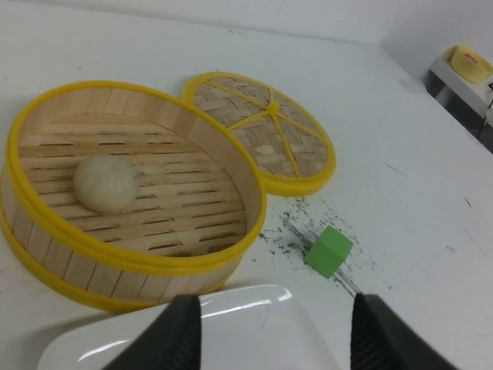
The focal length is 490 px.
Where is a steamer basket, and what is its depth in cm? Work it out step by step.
Position in the image: (121, 260)
Edge pixels: (4, 168), (258, 232)
Apparent span = √((258 - 4)² + (232 - 168)²) = 262 px
Actual span ≈ 20.1 cm
Depth = focal length × actual span / apparent span = 490 × 20.1 / 262 = 37.6 cm
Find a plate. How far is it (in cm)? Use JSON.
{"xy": [264, 344], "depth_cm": 42.0}
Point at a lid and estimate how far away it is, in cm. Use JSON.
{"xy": [267, 121], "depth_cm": 61.9}
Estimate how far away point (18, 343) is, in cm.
33.9
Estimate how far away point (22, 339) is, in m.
0.342
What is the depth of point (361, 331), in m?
0.106
